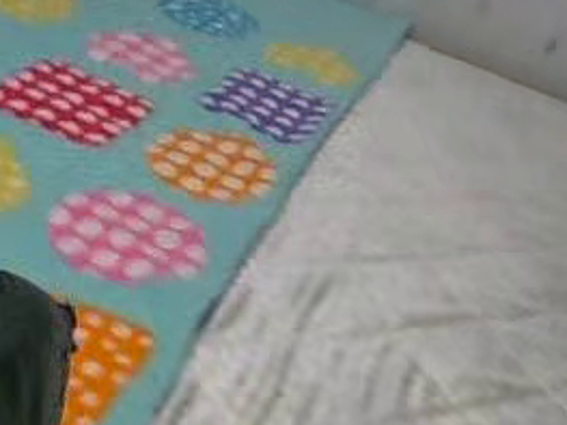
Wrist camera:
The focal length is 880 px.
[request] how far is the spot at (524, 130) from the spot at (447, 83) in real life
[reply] 4.9 inches
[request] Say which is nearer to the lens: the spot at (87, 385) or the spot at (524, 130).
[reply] the spot at (87, 385)
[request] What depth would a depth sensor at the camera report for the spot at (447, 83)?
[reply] 46.7 inches
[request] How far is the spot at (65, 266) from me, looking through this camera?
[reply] 25.2 inches
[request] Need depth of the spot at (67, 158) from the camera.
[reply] 30.0 inches
